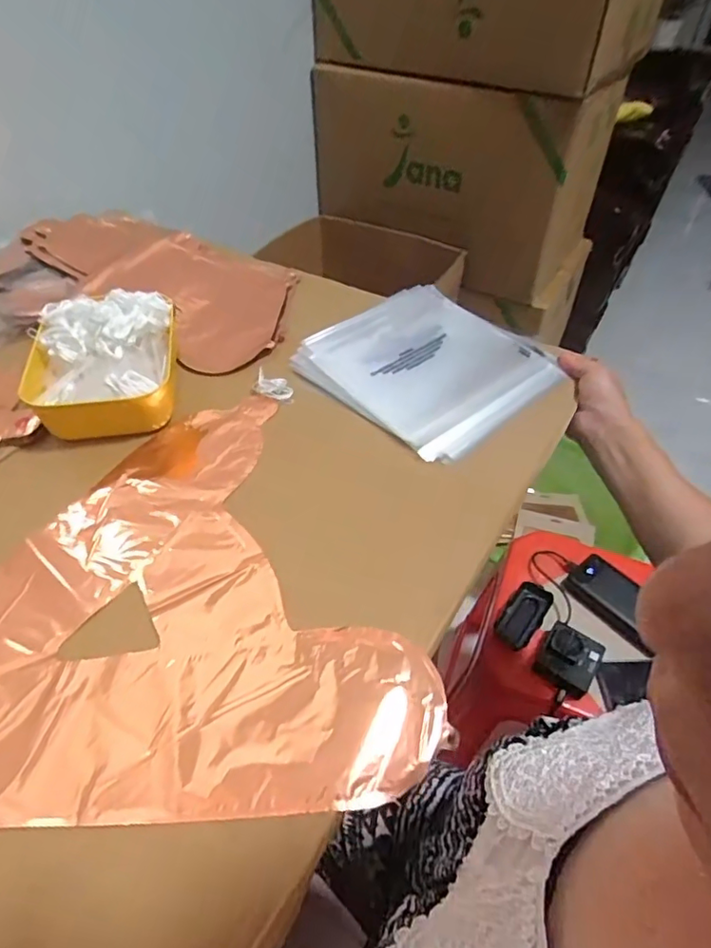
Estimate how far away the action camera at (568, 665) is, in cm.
72.1
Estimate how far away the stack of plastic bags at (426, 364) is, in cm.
60.5
